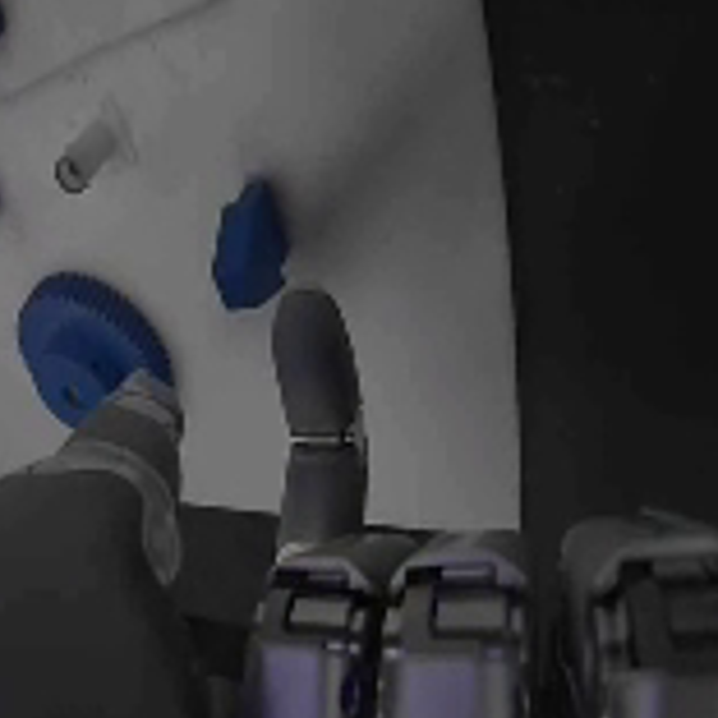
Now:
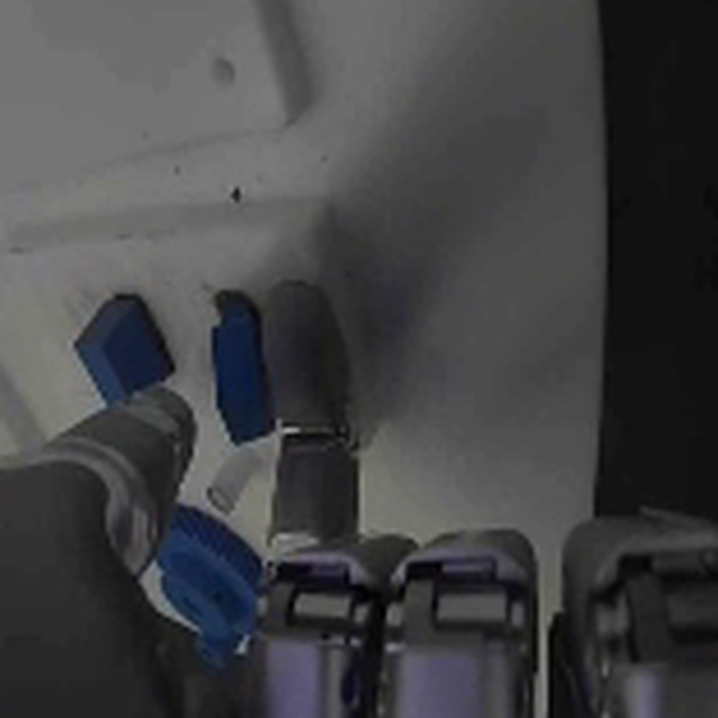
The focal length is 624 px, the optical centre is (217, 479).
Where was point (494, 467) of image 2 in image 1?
out of view
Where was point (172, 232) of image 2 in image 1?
out of view
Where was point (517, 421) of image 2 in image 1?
out of view
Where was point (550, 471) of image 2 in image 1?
out of view
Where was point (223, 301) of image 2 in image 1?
out of view
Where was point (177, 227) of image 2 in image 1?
out of view
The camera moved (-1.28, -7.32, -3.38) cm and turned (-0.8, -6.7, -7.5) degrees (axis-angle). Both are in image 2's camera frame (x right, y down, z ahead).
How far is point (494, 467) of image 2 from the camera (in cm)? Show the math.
Same point in image 1: out of view, so can't triangulate
Depth by eye ≈ 13.5 cm
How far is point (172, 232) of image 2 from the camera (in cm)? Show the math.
Same point in image 1: out of view, so can't triangulate
Depth by eye ≈ 13.4 cm
